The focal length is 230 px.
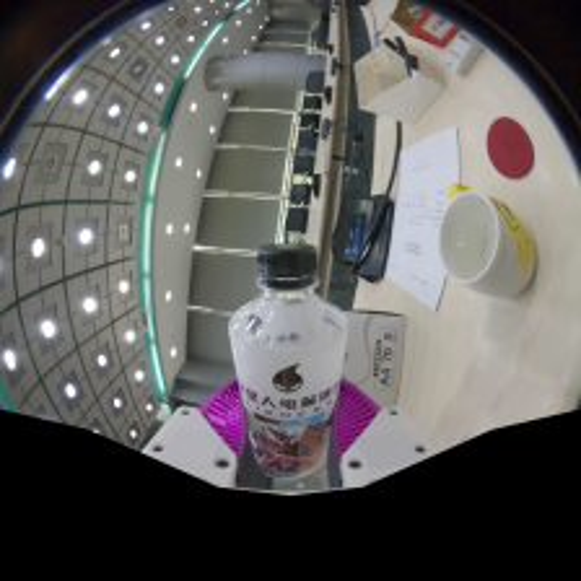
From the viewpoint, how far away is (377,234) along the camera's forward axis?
481 millimetres

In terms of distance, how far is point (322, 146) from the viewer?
169.8 cm

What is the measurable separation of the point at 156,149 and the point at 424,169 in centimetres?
378.8

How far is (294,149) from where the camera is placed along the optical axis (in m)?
4.917

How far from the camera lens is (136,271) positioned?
2.710 meters

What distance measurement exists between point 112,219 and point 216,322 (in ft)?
11.760

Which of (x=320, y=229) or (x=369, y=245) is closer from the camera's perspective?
(x=369, y=245)

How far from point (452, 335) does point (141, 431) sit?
14.081 feet

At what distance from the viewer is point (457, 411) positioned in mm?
186

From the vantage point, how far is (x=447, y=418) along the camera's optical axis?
19.9 cm

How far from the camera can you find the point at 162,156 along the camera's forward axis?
8.683ft

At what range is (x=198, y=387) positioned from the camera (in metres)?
4.115

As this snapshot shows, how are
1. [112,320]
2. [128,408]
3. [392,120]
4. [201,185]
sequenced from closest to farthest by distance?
[392,120], [112,320], [128,408], [201,185]

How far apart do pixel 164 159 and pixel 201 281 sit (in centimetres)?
298.9

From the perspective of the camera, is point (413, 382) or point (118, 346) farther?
point (118, 346)

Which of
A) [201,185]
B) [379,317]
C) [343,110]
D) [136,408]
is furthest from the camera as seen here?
[201,185]

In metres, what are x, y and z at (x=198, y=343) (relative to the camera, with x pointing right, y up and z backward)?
(-2.284, -1.329, -5.104)

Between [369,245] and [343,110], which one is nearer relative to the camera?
[369,245]

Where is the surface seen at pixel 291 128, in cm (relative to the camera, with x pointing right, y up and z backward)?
(-0.3, 422.0, -484.1)

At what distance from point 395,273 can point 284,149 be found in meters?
5.673

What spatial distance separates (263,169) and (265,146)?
70.9cm

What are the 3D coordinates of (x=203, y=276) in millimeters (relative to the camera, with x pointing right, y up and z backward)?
(-2068, 306, -5034)

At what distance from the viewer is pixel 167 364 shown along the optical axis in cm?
385.2
